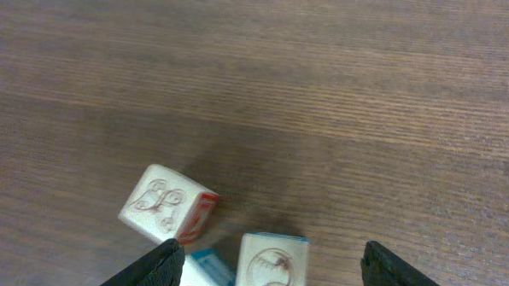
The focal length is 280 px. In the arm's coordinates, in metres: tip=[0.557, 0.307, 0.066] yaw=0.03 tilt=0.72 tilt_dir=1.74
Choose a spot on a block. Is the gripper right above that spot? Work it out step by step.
Block: pixel (169, 205)
Spot straight below the gripper: (278, 249)
Offset right in the image ≈ -0.052 m
Offset up in the image ≈ 0.019 m
Image right, in the arm's axes = (cos(yaw), sin(yaw)) = (cos(0.03), sin(0.03)) = (1.000, 0.030)
Image up, in the arm's axes = (-sin(yaw), cos(yaw)) = (-0.030, 1.000)
Move = offset right × image right + offset up × image up = -0.052 × (1.000, 0.030) + 0.019 × (-0.030, 1.000) = (-0.053, 0.017) m
Target = tip + move = (0.557, 0.307) + (-0.053, 0.017) = (0.504, 0.324) m
Distance to move = √((-0.053)² + 0.017²) = 0.056 m
Lined up (within 0.02 m)? 0.056 ≥ 0.02, so no
